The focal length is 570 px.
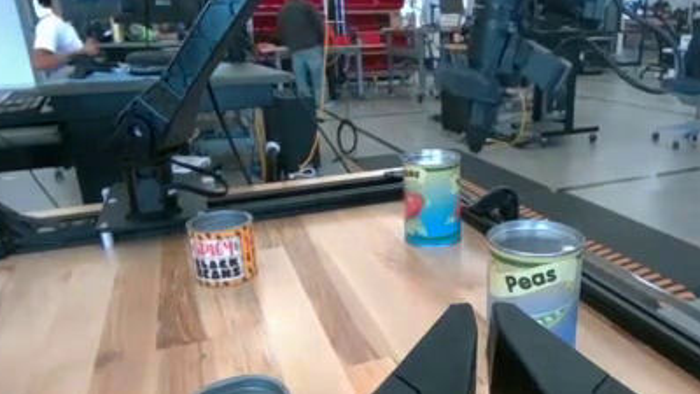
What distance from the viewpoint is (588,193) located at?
3.332 m

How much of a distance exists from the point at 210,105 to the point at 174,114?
0.494 m

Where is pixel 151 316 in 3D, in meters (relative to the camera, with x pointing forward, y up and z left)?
(0.535, -0.109, 0.176)

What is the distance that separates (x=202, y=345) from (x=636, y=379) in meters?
0.340

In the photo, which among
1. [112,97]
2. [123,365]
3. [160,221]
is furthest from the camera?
[112,97]

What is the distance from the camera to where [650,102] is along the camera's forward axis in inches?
211.22

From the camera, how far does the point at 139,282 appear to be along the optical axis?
1.999 feet

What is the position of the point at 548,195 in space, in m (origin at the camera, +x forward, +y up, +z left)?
(3.338, 0.013, -1.217)

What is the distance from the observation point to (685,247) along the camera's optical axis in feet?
8.182

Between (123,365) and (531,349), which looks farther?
(123,365)

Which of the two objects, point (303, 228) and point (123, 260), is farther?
point (303, 228)

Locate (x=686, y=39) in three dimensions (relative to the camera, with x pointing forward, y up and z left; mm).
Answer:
(4494, 1339, -2837)

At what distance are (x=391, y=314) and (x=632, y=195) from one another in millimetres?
3226

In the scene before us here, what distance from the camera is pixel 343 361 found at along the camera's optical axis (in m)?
0.437

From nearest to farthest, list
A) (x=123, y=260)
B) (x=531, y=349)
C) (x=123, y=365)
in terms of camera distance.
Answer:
(x=531, y=349) → (x=123, y=365) → (x=123, y=260)

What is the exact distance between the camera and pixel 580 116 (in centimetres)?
509.2

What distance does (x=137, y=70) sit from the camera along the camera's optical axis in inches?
48.58

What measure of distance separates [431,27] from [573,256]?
4.787m

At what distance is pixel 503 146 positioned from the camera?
15.156 ft

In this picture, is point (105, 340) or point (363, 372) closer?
point (363, 372)

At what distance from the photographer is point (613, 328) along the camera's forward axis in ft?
1.450

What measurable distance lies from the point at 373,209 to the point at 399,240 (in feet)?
0.398

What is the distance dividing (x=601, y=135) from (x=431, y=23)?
1767 mm
